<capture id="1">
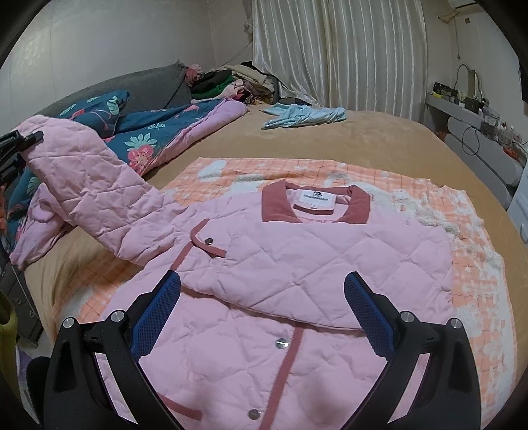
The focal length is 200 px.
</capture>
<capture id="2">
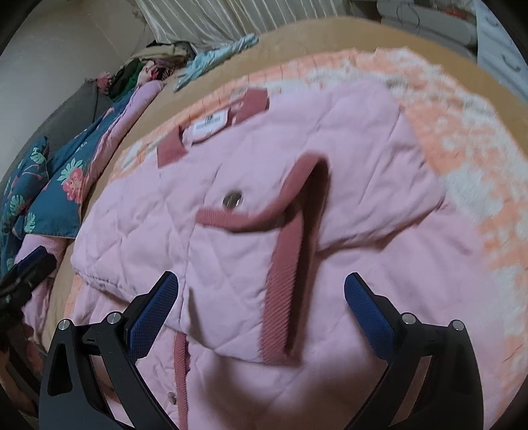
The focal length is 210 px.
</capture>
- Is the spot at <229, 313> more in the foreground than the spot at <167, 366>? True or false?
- True.
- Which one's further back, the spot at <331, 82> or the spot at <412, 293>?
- It would be the spot at <331, 82>.
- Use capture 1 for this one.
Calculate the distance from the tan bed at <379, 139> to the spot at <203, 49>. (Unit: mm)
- About 2618 mm, straight-line.
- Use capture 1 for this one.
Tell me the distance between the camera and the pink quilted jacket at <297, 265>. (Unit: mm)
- It's about 262 mm away.
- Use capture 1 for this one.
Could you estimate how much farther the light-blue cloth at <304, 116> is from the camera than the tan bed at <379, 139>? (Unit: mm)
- Depth difference is 171 mm.
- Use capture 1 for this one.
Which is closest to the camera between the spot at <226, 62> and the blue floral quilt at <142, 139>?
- The blue floral quilt at <142, 139> is nearer.
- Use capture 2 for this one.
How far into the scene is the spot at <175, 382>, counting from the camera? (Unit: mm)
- 124 mm.
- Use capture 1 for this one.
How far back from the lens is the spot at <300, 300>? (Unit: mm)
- It's 231 mm away.
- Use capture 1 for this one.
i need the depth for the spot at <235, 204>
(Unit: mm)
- Close to 434 mm.
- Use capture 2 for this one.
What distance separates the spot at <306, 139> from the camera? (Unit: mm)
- Roughly 179 mm.
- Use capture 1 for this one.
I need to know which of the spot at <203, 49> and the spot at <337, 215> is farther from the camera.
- The spot at <203, 49> is farther.
